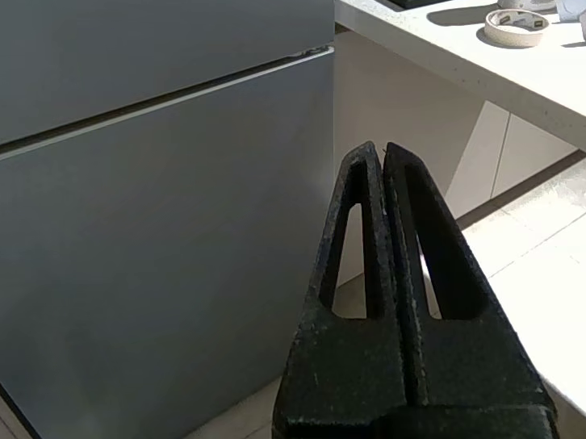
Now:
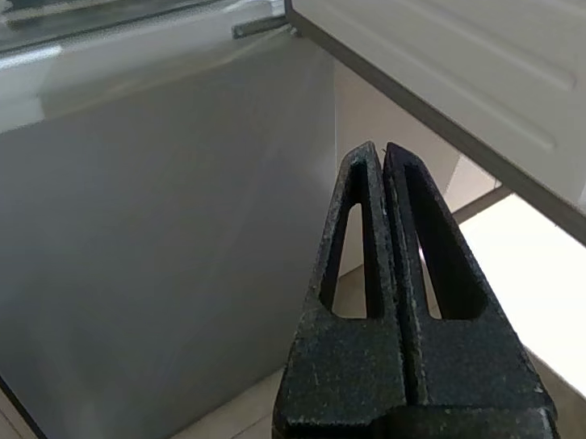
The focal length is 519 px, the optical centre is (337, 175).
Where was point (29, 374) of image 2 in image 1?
[32, 386]
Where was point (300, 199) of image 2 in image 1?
[299, 214]
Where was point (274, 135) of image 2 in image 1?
[274, 152]
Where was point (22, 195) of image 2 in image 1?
[28, 214]
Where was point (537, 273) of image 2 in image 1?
[532, 284]
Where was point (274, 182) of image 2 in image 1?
[273, 198]
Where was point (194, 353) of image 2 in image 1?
[193, 363]
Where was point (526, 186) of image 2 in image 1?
moved
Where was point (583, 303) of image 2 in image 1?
[577, 314]
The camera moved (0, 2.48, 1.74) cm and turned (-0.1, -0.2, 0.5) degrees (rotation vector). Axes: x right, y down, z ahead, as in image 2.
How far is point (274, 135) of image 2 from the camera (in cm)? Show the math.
In image 1: (274, 152)
Lens distortion: small
With the camera's turn undone = (274, 152) rotated by (0.1, 0.2, -0.5) degrees = (276, 152)
Shift in y = 152 − 135 = 17 px
Pixels from centre = 152 − 175 = -23 px
Depth = (focal length × move down − pixels from centre × move ahead) ÷ shift = (519 × 2.48 − (-23) × 1.74) ÷ 17 = (1287.12 − (-40.02)) ÷ 17 = 1327.14 ÷ 17 = 78.1 cm
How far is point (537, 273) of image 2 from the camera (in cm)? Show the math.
In image 1: (532, 284)
Lens distortion: small
With the camera's turn undone = (532, 284) rotated by (0.1, 0.2, -0.5) degrees = (535, 281)
Shift in y = 281 − 273 = 8 px, too small to triangulate
Estimated depth ≈ 136.0 cm
